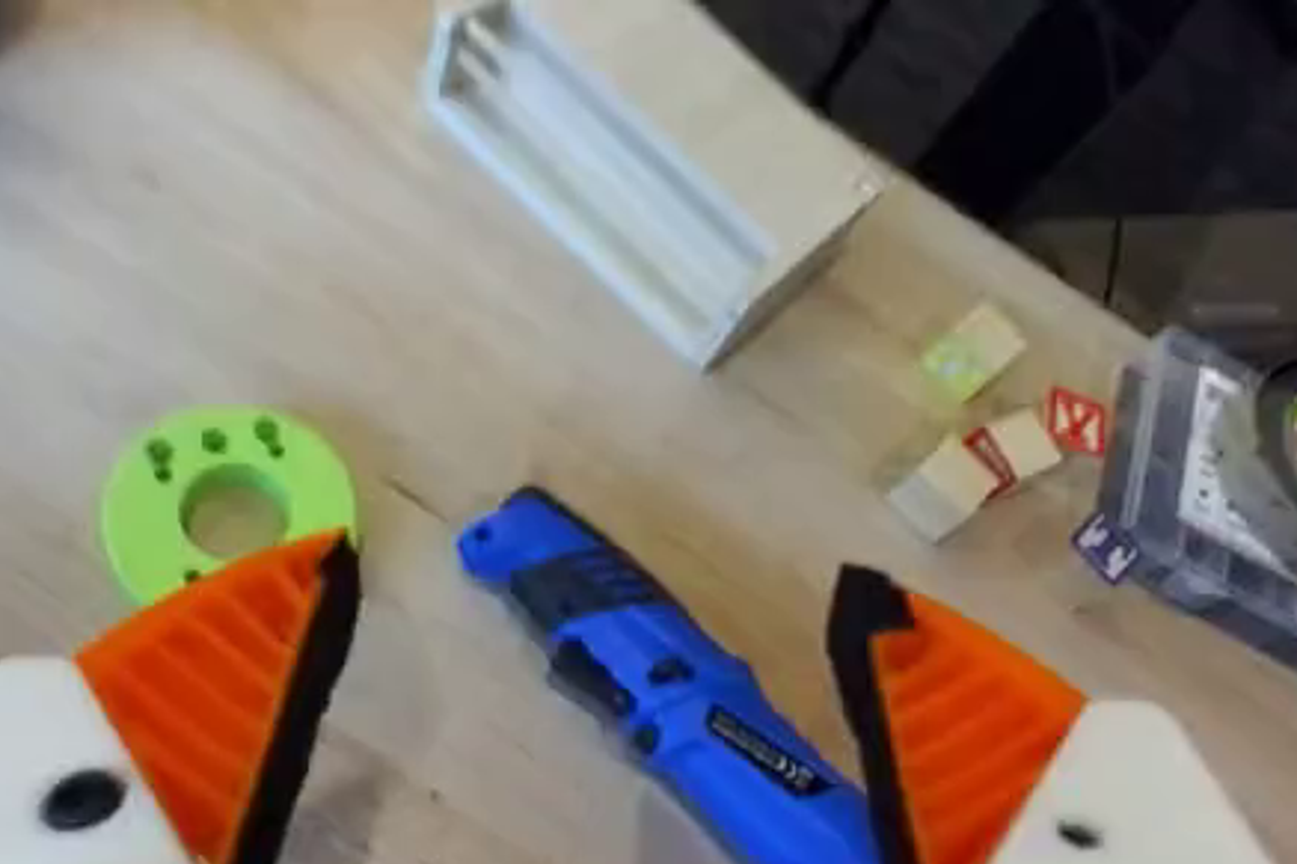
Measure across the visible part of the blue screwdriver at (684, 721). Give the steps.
Real span ≈ 5.4 cm
Endpoints: (639, 767), (744, 662)
Apparent span = √((744 − 639)² + (767 − 662)²) = 148 px
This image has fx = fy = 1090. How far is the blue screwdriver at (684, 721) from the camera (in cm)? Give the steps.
Depth = focal length × real span ÷ apparent span = 1090 × 5.4 ÷ 148 = 39.8 cm
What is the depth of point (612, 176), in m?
0.49
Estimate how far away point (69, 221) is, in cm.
43.3
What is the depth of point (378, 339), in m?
0.45
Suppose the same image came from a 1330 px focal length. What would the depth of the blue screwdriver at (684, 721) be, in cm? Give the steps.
Depth = focal length × real span ÷ apparent span = 1330 × 5.4 ÷ 148 = 48.5 cm
